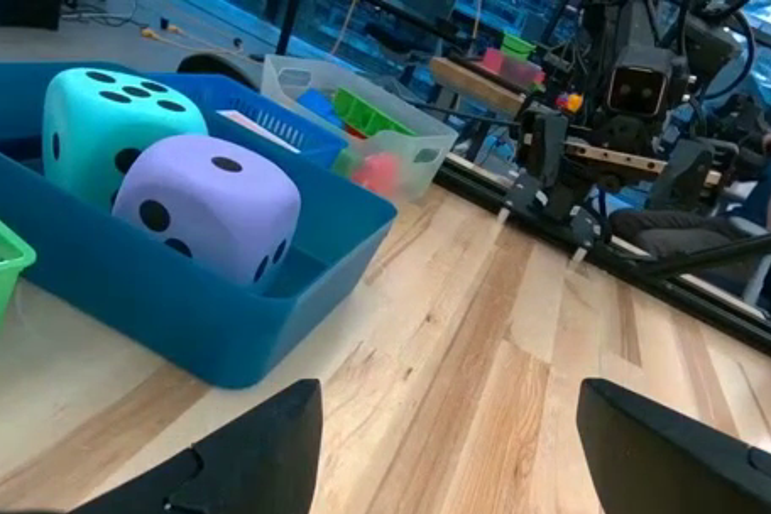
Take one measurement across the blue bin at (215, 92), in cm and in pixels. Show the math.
Real size ≈ 16.2 cm
Opposite edges: (164, 73), (334, 158)
Apparent size = √((334 − 164)² + (158 − 73)²) = 190 px
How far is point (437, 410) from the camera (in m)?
0.336
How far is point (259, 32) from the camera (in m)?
5.000
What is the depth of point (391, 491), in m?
0.270
